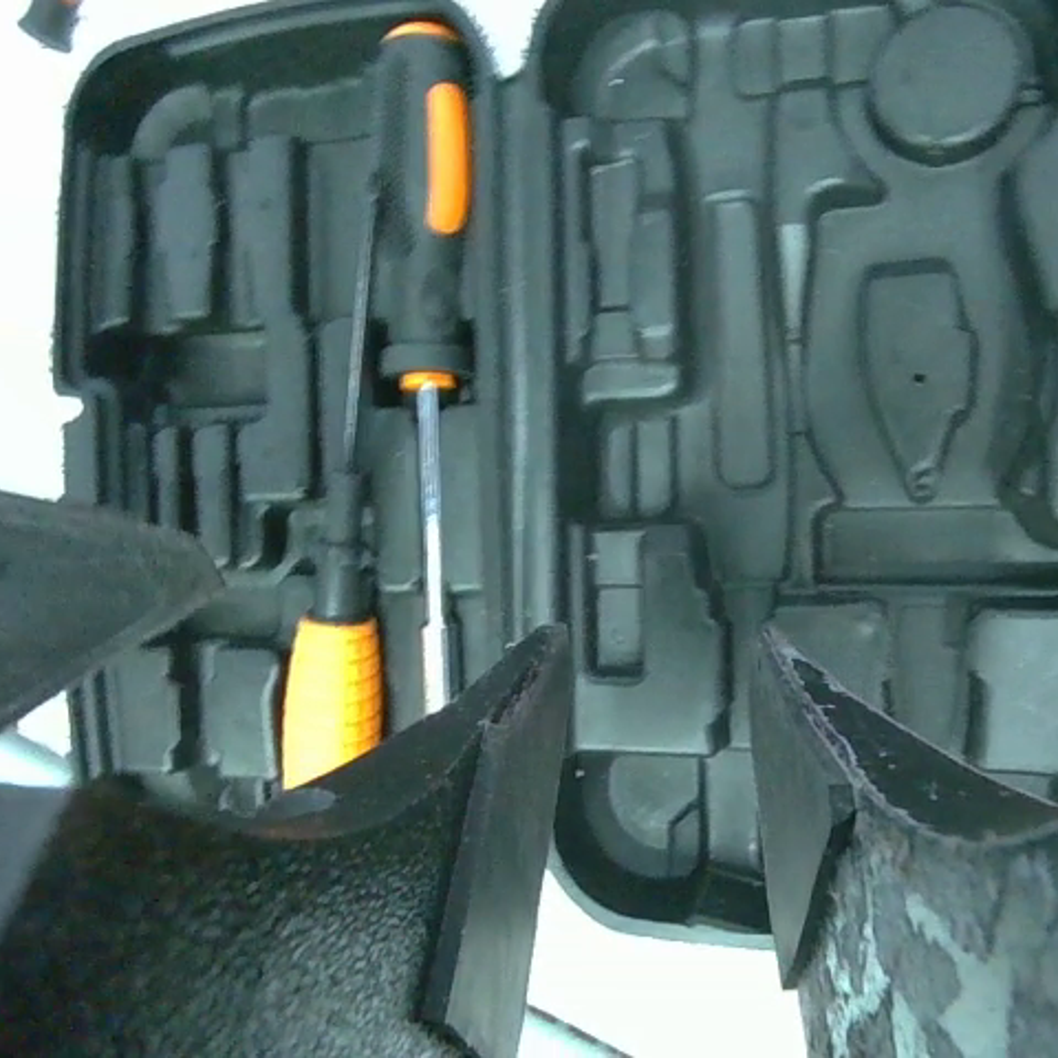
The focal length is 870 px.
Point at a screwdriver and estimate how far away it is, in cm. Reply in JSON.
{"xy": [424, 164], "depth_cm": 22.5}
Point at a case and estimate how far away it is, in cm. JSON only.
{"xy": [801, 270], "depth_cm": 22.1}
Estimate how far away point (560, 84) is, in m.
0.228
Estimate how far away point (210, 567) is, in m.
0.166
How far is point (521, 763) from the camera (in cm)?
9.9
